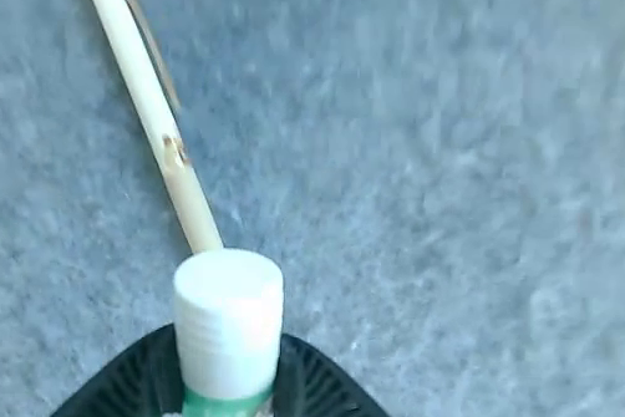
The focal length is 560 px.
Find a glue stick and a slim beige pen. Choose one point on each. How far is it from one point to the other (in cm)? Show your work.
Glue stick: at (227, 300), depth ≈ 10.6 cm
Slim beige pen: at (150, 101), depth ≈ 18.6 cm
Offset in the image plane ≈ 6.5 cm
Depth offset = 18.6 - 10.6 = 8.0 cm
Straight-line distance = sqrt(offset in the image plane^2 + depth offset^2) = sqrt(6.5^2 + 8.0^2) = 10.3 cm
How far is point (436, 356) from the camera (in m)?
0.212
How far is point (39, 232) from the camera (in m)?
0.191
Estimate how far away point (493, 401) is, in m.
0.216
